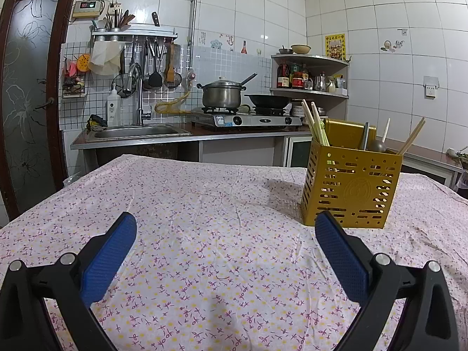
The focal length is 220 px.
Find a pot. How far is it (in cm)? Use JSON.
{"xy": [221, 93], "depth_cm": 126.7}
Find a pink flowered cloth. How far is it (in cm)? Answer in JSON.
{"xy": [223, 286], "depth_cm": 19.5}
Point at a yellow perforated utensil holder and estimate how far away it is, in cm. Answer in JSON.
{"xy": [352, 183], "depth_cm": 29.0}
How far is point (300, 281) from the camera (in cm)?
20.2
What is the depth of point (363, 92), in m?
1.616
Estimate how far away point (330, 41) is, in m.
1.810
